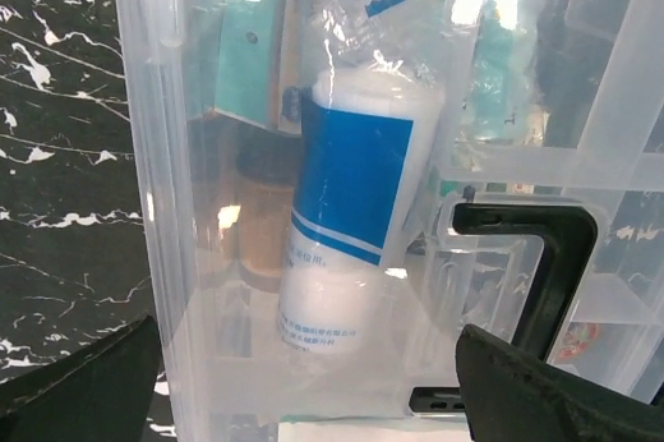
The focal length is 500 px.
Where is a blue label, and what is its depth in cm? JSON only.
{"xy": [354, 150], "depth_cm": 12.0}
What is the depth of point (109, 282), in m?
0.30
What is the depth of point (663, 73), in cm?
11.5
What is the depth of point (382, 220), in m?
0.13
